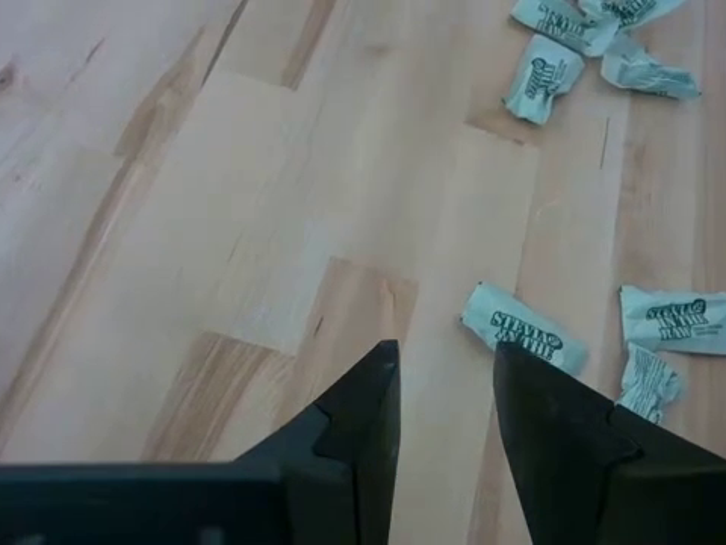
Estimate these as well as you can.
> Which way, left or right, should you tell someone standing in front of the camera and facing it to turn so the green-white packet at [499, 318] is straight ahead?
Left
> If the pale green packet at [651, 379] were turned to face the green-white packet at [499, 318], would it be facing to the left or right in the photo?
Left
